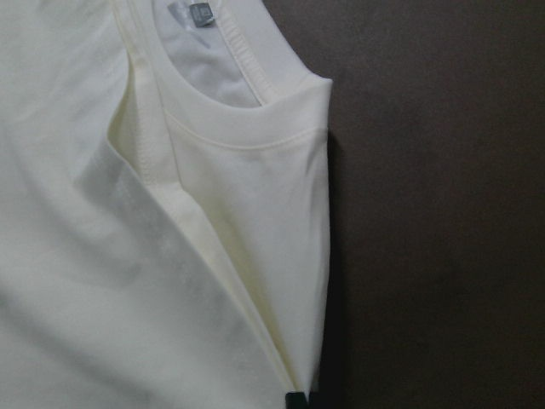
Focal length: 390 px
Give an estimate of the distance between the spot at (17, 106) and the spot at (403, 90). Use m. 0.232 m
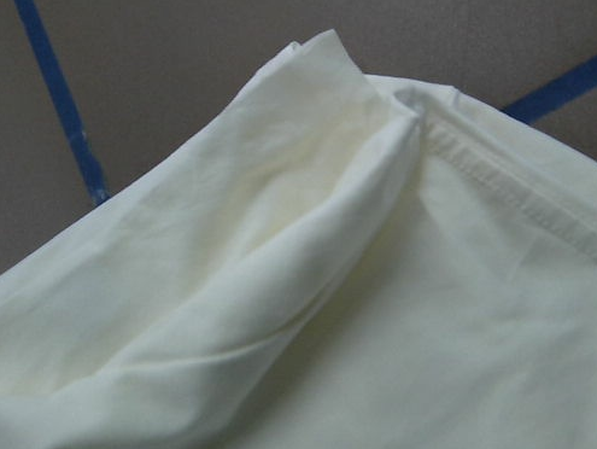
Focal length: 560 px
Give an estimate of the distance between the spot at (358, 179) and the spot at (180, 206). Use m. 0.075 m
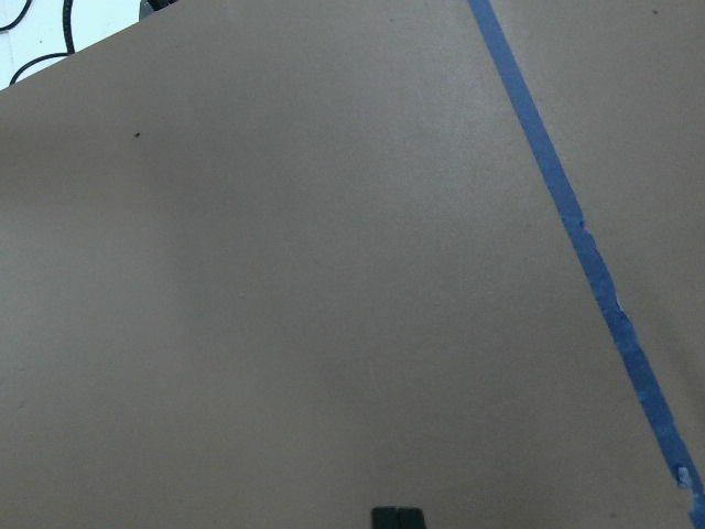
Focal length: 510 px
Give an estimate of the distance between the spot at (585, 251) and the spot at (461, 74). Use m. 0.114 m
